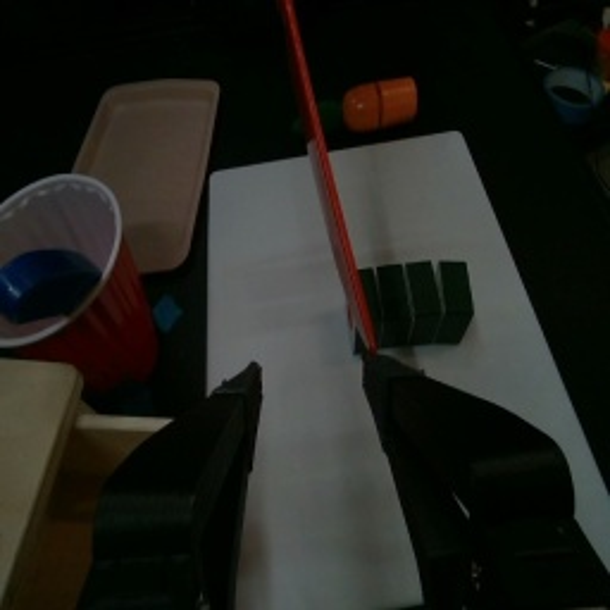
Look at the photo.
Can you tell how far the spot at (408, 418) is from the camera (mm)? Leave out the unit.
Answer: 103
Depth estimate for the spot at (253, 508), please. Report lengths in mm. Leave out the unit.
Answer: 263
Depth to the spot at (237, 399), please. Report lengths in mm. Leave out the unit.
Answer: 108
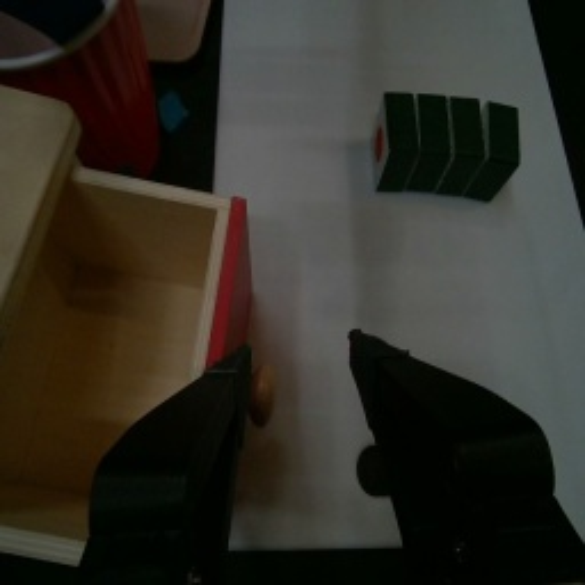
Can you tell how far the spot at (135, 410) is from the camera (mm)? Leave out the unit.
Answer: 221
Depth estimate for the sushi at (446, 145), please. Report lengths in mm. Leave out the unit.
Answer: 242
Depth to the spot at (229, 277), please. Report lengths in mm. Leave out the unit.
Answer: 155
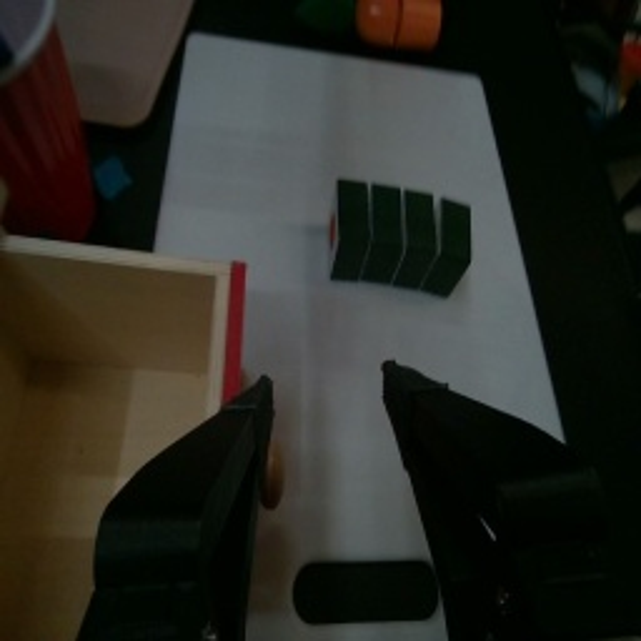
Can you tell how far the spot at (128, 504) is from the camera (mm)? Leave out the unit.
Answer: 73
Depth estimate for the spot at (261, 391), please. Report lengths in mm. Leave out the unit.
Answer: 127
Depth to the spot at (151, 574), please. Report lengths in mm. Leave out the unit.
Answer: 68
